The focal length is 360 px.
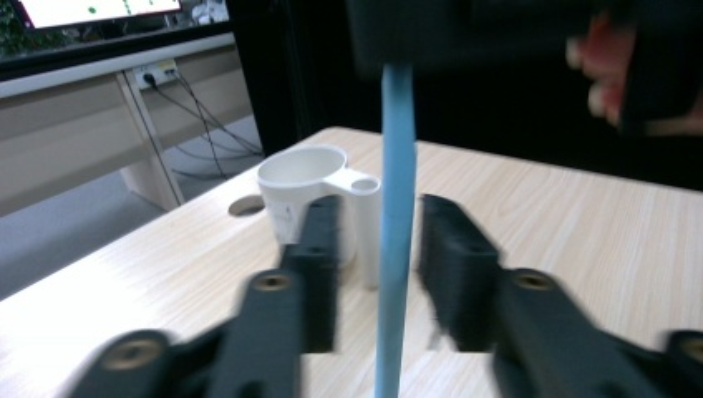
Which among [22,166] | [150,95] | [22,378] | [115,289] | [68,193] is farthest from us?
[68,193]

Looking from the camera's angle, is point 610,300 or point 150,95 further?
point 150,95

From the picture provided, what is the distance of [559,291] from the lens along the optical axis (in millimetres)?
66

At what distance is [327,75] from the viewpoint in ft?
3.941

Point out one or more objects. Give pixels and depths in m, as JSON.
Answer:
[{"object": "mug", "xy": [302, 188], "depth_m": 0.261}]

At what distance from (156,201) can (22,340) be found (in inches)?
58.14

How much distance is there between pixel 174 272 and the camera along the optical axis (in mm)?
343

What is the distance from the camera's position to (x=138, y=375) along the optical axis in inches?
2.08

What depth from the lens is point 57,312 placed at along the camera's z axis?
12.32 inches

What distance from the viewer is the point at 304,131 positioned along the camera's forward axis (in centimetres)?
134.4

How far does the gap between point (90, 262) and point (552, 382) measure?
44.1cm

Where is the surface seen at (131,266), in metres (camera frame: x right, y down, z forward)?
(-0.219, 0.069, 0.359)

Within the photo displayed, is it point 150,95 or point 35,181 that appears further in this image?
point 150,95

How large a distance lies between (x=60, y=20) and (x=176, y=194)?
73.4 centimetres

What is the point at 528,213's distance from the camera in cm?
36.6

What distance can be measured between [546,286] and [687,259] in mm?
325

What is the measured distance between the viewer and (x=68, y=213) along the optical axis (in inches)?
66.68

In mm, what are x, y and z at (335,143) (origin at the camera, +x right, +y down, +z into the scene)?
(-22, -87, 575)
